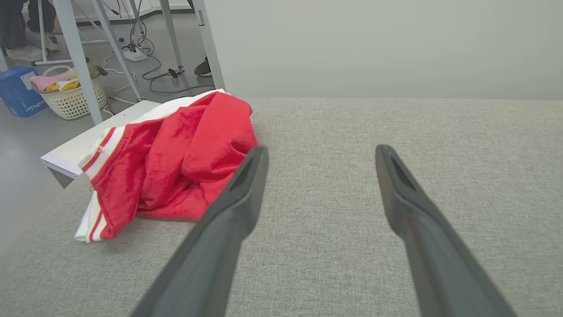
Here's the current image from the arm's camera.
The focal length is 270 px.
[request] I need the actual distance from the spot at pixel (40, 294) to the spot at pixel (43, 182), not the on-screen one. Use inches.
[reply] 33.5 in
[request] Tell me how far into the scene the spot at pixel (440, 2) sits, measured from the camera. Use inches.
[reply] 18.0 in
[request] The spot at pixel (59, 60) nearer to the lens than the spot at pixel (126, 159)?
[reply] no
